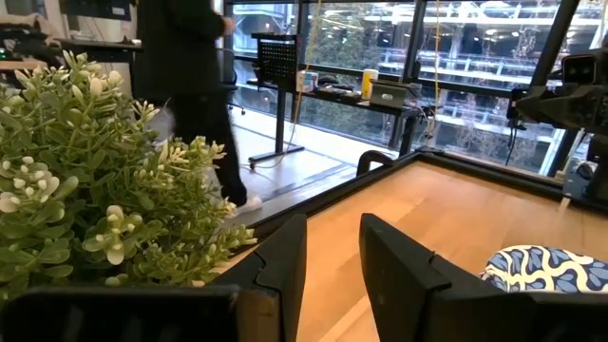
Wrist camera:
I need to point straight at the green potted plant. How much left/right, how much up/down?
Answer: left 9 centimeters, then up 0 centimeters
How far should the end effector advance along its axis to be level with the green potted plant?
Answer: around 1 centimeter
